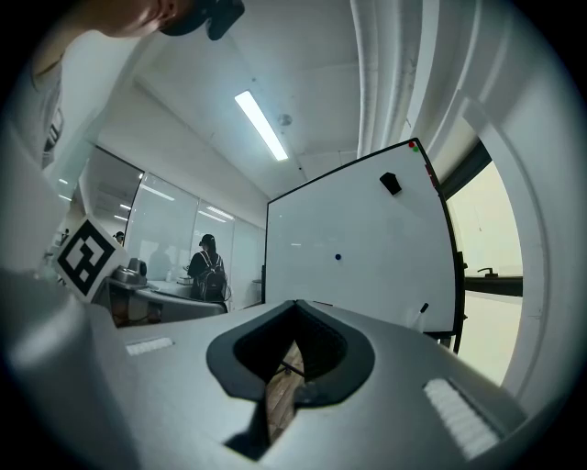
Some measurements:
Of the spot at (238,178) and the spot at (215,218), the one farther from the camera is the spot at (238,178).
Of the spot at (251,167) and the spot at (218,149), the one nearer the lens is the spot at (218,149).
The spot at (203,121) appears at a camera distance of 1.73 m.
